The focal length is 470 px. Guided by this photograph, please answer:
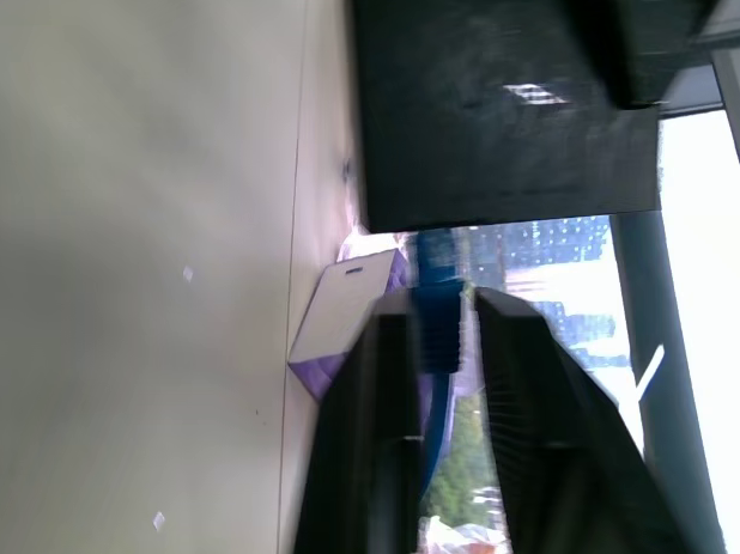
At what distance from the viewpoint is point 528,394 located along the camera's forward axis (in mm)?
68

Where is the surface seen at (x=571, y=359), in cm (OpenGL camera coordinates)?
(3.1, -1.3, -7.3)

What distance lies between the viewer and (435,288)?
0.097 metres

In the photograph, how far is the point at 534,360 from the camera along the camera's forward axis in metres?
0.072

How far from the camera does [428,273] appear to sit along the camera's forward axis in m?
0.103

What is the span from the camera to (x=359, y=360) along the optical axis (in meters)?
0.077

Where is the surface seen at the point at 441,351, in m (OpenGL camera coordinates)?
(0.015, -0.015, -0.098)

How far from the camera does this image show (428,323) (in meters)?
0.096

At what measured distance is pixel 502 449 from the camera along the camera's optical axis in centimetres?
7.5

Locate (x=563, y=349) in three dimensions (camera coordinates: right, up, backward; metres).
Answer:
(0.030, -0.011, -0.074)

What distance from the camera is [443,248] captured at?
104 mm

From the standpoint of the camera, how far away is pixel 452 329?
0.096 meters
